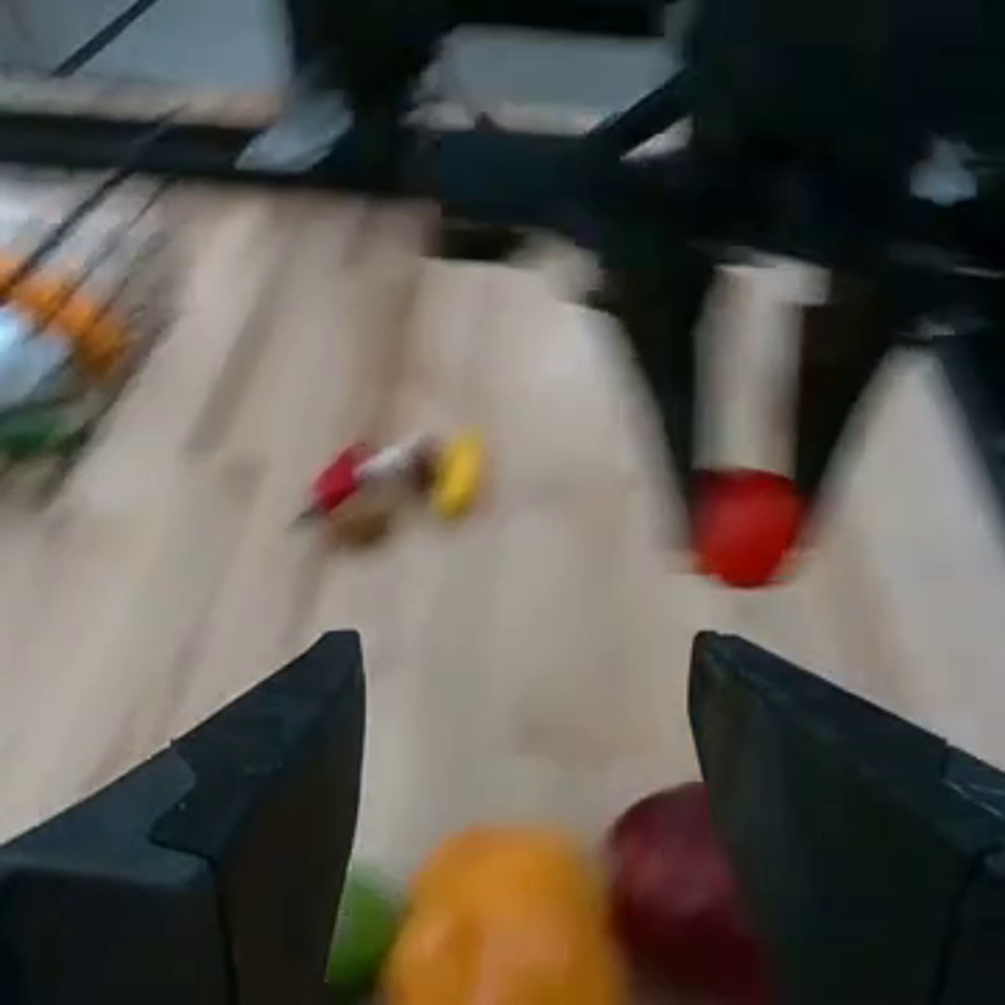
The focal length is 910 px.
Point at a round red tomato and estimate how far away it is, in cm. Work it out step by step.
Pixel: (749, 517)
Endpoints: (748, 470), (748, 587)
Apparent size = 587 - 470 = 117 px
True size ~ 3.1 cm
Depth = focal length * true size / apparent size = 910 * 3.1 / 117 = 24.1 cm
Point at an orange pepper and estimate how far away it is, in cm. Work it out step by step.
Pixel: (506, 944)
Endpoints: (408, 915), (607, 915)
Apparent size = 607 - 408 = 199 px
True size ~ 5.6 cm
Depth = focal length * true size / apparent size = 910 * 5.6 / 199 = 25.6 cm
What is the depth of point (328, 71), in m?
0.602
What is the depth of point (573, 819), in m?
0.325
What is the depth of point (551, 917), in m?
0.242
